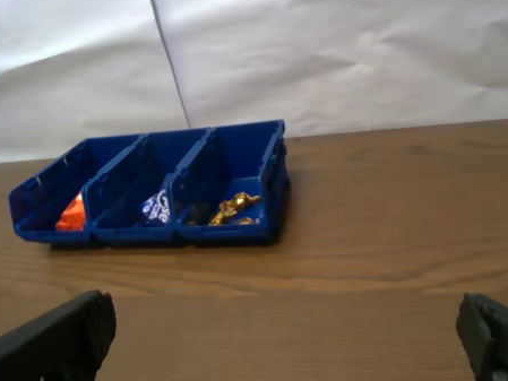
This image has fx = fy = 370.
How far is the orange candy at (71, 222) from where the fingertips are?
About 40.8 cm.
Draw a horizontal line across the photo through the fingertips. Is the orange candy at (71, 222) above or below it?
Above.
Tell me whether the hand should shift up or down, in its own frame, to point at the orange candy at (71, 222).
Down.
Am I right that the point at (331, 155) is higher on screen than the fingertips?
Yes.
